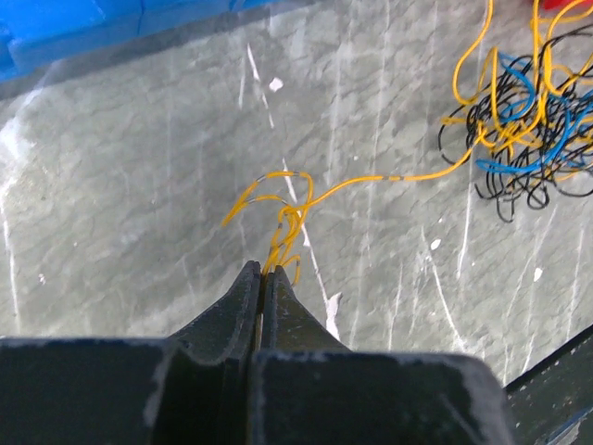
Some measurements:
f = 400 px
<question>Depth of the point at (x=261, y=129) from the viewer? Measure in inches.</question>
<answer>Close to 8.1in.</answer>
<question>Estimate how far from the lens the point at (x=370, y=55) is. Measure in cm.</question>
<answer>22.6cm.</answer>
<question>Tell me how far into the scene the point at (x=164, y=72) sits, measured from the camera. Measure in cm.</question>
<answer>About 18.2cm from the camera.</answer>
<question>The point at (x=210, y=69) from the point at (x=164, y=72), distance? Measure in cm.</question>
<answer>roughly 2.2cm</answer>
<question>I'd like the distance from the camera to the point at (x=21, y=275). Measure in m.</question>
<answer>About 0.167m from the camera.</answer>
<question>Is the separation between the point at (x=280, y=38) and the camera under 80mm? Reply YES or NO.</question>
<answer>NO</answer>
